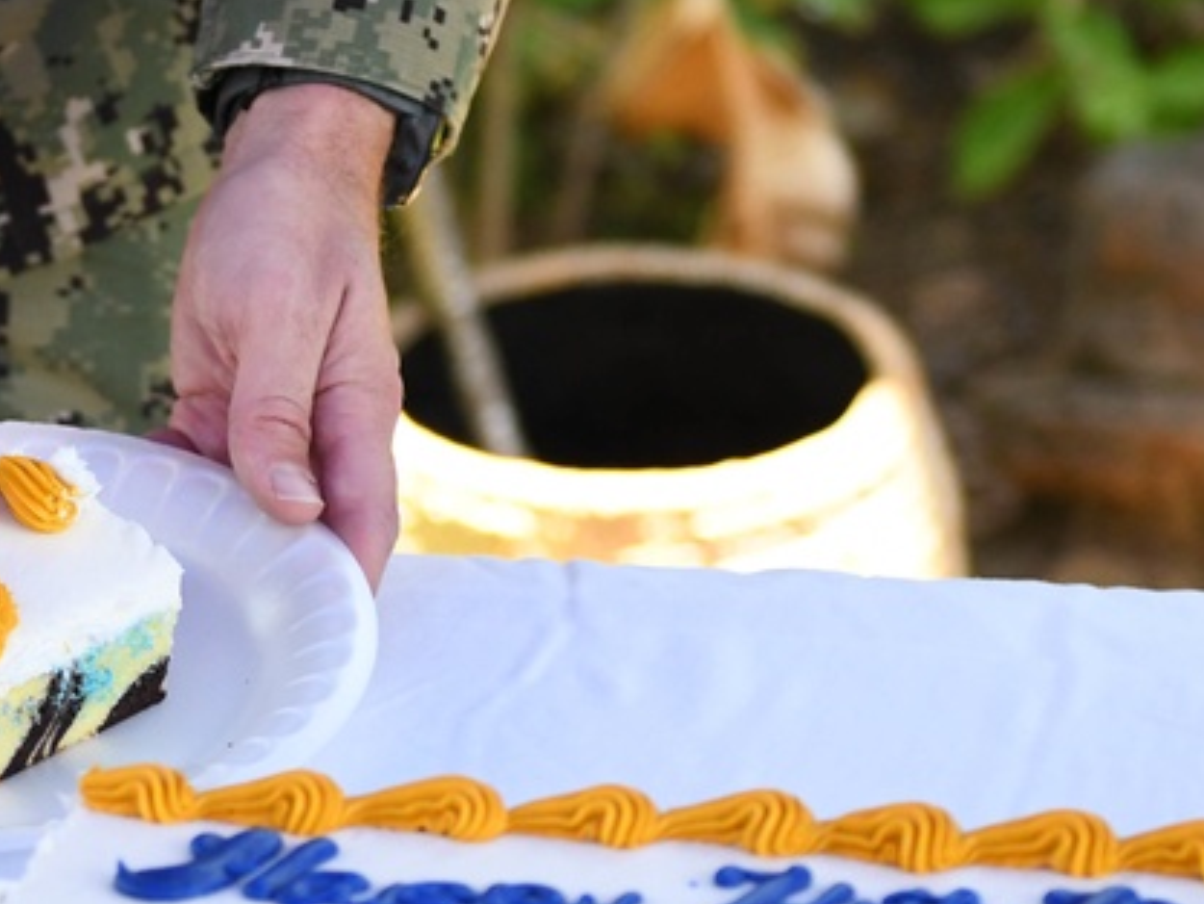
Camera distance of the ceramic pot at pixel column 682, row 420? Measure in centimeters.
219.5
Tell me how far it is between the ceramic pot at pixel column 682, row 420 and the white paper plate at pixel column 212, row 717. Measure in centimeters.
95.0
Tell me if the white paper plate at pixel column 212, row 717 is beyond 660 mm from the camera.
Yes
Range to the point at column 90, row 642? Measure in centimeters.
124.6
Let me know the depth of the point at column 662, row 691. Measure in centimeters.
132.4
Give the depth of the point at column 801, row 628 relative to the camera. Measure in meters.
1.351
